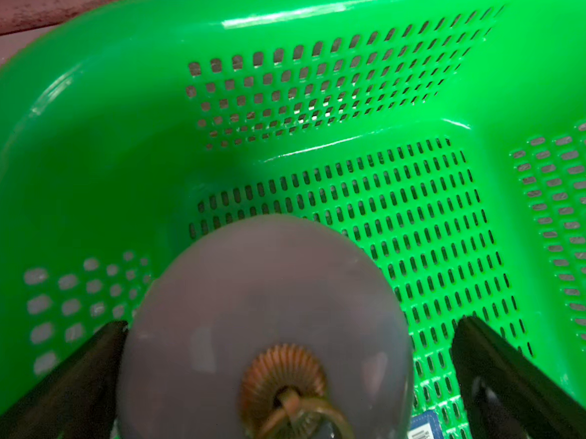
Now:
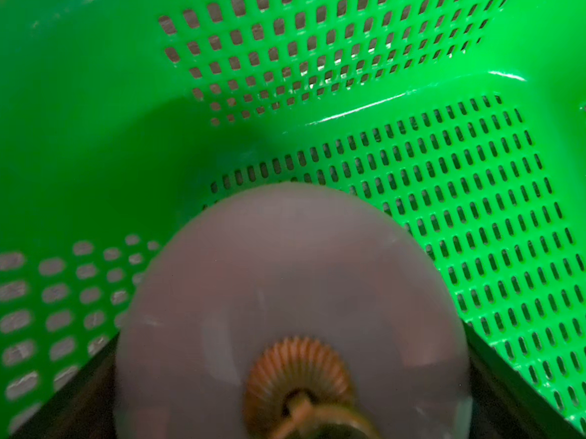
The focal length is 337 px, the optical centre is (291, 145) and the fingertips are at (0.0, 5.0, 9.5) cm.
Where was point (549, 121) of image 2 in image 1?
[486, 163]
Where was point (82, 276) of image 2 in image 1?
[91, 290]
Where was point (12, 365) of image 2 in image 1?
[38, 373]
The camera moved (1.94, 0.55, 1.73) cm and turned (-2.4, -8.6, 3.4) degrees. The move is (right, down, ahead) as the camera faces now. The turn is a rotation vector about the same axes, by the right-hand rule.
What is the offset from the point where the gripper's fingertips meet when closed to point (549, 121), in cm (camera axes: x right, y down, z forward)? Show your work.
Same point in image 1: (486, 163)
Lens distortion: small, but non-square pixels can throw off triangulation
Depth by eye ≈ 16.8 cm
Right of the camera = (x - centre x) × depth / focal length = (549 - 291) × 16.8 / 337 = 12.9 cm
Down from the camera = (y - centre y) × depth / focal length = (121 - 145) × 16.8 / 337 = -1.2 cm
Offset = (right, down, depth) - fingertips = (12.9, -1.2, 16.8) - (0.0, 5.0, 9.5) = (12.9, -6.2, 7.3) cm
Would the fingertips close on that exact spot? no
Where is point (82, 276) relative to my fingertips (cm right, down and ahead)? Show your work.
Same point in image 1: (91, 290)
Lens distortion: small
With the camera's turn undone = (91, 290) rotated by (2.4, 8.6, -3.4) degrees = (164, 273)
Parallax in x = 164 - 82 = 82 px
Pixels from centre = 164 - 291 = -127 px
Depth = (focal length × move right - pixels from centre × move ahead) / parallax = (337 × 1.94 - (-127) × 1.73) / 82 = (653.78 - (-219.71)) / 82 = 873.49 / 82 = 10.7 cm
Right of the camera ≈ -6.7 cm
Down from the camera ≈ 3.9 cm
Offset = (right, down, depth) - fingertips = (-6.7, 3.9, 10.7) - (0.0, 5.0, 9.5) = (-6.7, -1.1, 1.2) cm
Would the fingertips close on that exact spot? no
